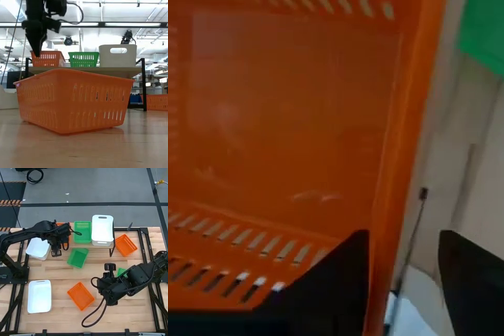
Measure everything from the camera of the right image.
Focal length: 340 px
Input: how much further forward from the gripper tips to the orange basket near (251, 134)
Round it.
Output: 8 centimeters
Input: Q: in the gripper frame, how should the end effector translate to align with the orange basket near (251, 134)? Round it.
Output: left: 8 centimeters, then up: 2 centimeters
